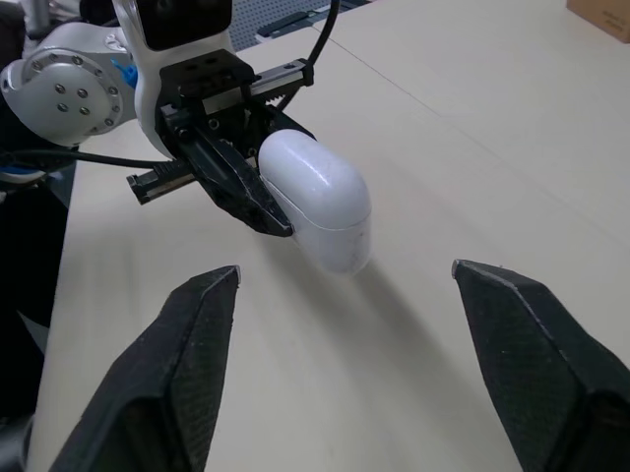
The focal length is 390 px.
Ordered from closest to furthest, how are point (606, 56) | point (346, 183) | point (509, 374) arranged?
point (509, 374) < point (346, 183) < point (606, 56)

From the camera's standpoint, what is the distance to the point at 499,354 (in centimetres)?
7.8

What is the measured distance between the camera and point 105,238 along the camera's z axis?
1.163 ft

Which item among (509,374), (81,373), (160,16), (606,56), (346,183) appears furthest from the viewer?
(606,56)

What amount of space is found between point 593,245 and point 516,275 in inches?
8.62

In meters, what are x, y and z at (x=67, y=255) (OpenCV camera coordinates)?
(-0.229, 0.016, 0.352)

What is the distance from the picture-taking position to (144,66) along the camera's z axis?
17.3 centimetres

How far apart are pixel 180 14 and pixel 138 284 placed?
0.706 ft

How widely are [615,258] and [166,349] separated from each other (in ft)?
0.915

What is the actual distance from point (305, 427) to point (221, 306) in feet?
0.508

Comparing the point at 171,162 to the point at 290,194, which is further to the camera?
the point at 171,162

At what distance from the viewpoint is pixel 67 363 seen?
0.272 metres

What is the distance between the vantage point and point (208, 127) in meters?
0.170

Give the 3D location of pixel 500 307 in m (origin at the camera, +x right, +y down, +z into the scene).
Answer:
(0.038, 0.014, 0.078)

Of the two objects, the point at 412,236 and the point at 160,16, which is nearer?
the point at 160,16

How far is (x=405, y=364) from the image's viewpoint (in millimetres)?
222

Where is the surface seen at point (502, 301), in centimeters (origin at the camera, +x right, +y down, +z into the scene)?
(3.8, 1.3, 7.7)

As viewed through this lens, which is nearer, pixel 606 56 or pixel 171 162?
pixel 171 162

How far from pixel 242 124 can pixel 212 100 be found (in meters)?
0.019

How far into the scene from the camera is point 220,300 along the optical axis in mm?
83

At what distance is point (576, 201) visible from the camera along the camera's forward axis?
277mm

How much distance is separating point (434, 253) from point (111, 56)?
23.6 cm

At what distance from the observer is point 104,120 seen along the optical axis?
23.8cm
